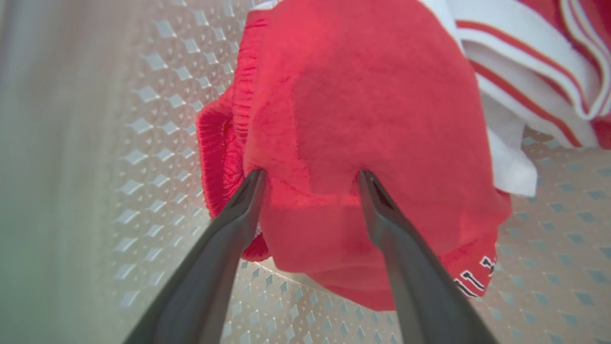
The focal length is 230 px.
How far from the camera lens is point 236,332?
0.430 ft

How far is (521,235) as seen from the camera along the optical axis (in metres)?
0.16

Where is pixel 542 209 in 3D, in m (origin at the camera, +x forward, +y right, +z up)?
(0.147, 0.155, -0.030)

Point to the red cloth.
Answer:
(372, 96)

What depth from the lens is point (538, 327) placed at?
0.13 metres

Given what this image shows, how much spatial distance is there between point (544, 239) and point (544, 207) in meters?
0.02

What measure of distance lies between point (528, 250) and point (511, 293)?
32mm

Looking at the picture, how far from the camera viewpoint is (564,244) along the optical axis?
0.13 metres

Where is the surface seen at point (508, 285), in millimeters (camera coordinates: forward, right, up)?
(157, 141, -85)

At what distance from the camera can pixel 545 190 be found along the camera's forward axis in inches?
5.74

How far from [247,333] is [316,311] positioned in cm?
5.8

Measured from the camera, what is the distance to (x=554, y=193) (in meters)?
0.14

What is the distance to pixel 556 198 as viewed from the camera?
0.14 metres

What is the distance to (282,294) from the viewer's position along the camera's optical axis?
0.568ft
